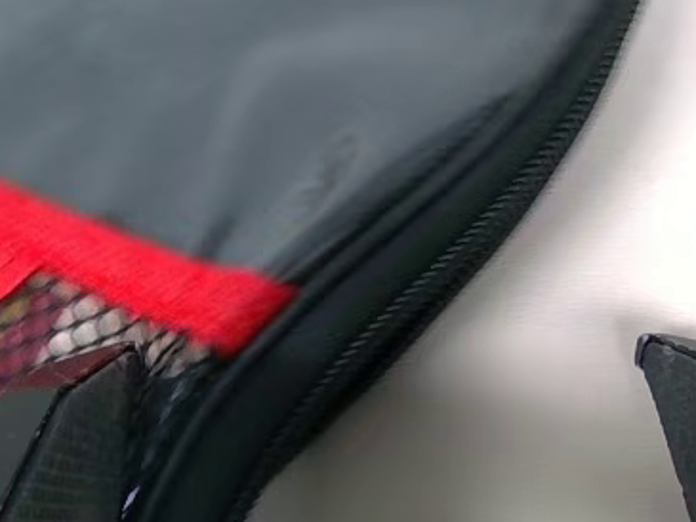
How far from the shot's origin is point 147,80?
0.127 metres

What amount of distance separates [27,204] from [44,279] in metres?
0.015

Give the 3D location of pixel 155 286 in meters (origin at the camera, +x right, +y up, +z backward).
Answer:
(-0.027, -0.004, -0.103)

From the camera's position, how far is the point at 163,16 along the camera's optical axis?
0.140m

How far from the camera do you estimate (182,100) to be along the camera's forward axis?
4.80 inches

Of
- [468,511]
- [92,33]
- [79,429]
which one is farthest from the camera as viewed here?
[92,33]

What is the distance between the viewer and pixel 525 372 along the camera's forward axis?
110 millimetres

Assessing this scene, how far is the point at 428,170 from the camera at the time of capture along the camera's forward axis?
0.340 ft

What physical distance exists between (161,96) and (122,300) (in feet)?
0.123

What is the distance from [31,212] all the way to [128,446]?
49 mm

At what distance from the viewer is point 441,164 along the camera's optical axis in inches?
4.11

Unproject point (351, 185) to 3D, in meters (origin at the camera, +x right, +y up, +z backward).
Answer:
(0.000, 0.010, -0.099)

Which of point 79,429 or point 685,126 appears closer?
point 79,429

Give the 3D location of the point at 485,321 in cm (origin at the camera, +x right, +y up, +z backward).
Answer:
(2.1, -0.9, -11.4)

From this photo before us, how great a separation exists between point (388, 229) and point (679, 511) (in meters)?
0.053

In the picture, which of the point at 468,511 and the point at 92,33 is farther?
the point at 92,33

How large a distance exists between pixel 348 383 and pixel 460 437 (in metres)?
0.022

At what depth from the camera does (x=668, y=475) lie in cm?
10.1

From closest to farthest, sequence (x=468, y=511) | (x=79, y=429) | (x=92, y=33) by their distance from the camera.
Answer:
(x=79, y=429), (x=468, y=511), (x=92, y=33)

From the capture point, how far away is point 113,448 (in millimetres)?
84

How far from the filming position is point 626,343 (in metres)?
0.109

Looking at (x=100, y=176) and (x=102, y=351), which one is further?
(x=100, y=176)

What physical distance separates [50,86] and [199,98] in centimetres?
3.4
